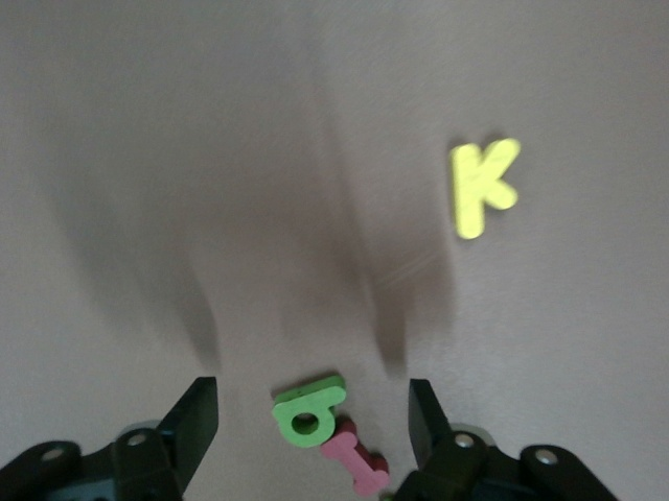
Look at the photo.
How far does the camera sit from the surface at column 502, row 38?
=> I'd estimate 5.4 in.
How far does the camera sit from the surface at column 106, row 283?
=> I'd estimate 6.5 in.
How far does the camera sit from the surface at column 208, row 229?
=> I'd estimate 6.2 in.
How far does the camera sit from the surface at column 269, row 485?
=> I'd estimate 7.2 in.
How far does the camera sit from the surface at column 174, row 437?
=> I'd estimate 4.6 in.
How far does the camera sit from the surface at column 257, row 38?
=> I'd estimate 5.6 in.
